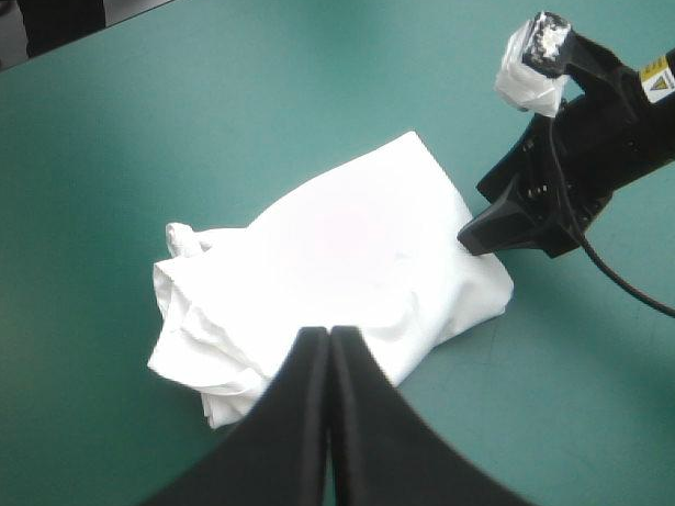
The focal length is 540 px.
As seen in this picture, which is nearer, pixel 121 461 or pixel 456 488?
pixel 456 488

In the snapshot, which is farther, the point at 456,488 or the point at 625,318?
the point at 625,318

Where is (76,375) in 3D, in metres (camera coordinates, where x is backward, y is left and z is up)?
(-0.434, 0.205, -0.096)

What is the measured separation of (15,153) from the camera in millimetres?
506

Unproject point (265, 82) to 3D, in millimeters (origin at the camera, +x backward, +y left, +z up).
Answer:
(-530, 72, 169)

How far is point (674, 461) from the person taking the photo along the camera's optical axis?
0.404m

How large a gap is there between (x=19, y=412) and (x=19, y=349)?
4.9 cm

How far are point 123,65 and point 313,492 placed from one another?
0.566m

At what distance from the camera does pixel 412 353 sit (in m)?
0.393

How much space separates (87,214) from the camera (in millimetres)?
482

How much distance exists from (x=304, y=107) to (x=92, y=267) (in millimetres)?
241

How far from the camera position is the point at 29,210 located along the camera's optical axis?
0.485 metres

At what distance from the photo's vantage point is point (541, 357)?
431 millimetres

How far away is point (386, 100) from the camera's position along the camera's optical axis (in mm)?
519

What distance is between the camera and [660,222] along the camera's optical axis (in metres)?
0.469

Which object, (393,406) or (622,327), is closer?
(393,406)

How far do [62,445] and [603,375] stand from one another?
41.1 cm

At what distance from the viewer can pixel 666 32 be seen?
1.772 ft

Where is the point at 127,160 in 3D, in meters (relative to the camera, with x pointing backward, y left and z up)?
(-0.501, 0.195, 0.086)

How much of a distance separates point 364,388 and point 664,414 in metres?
0.413

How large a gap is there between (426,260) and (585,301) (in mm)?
143
